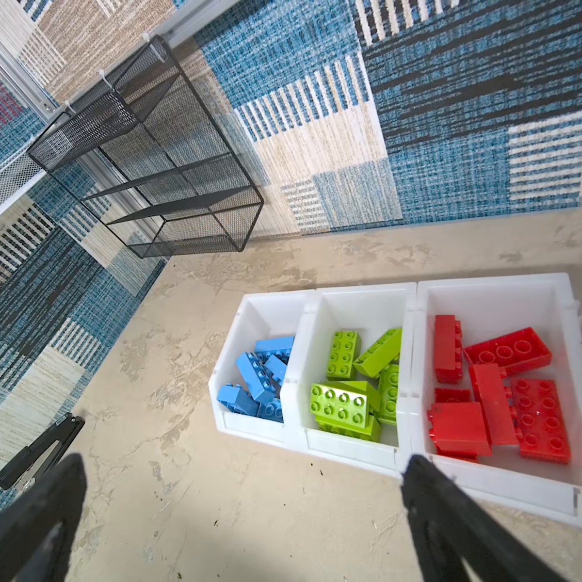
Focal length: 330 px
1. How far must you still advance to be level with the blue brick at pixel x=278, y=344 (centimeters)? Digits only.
32
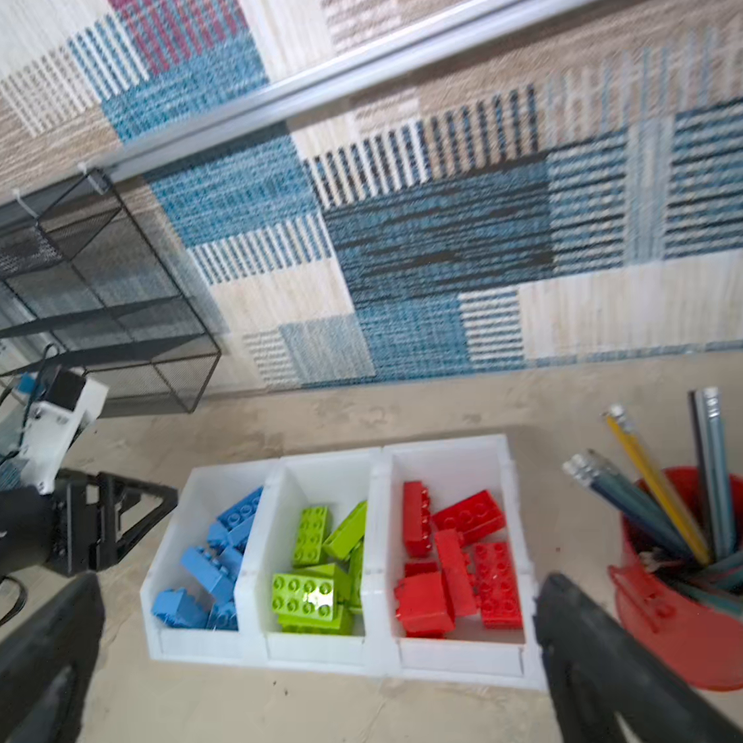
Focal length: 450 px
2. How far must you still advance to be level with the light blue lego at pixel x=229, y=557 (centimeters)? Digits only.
28
